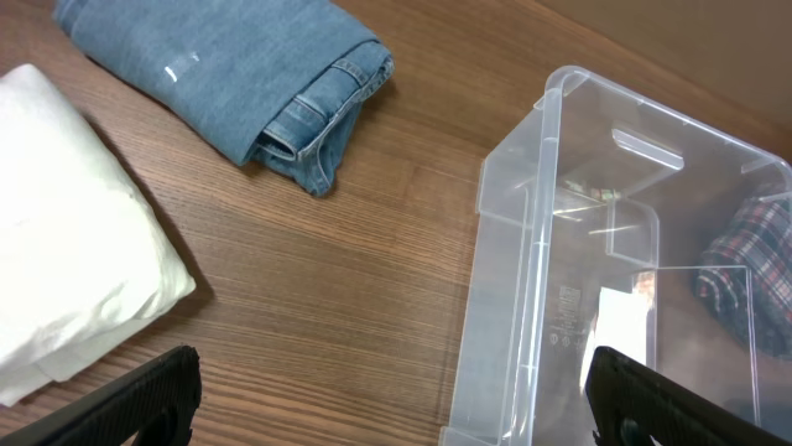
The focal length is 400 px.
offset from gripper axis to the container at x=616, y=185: right: 243 mm, then down: 83 mm
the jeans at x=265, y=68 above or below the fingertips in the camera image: above
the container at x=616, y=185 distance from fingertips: 430 mm
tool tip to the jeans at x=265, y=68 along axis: 280 mm
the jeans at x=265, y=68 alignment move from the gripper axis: left: 108 mm, then up: 42 mm
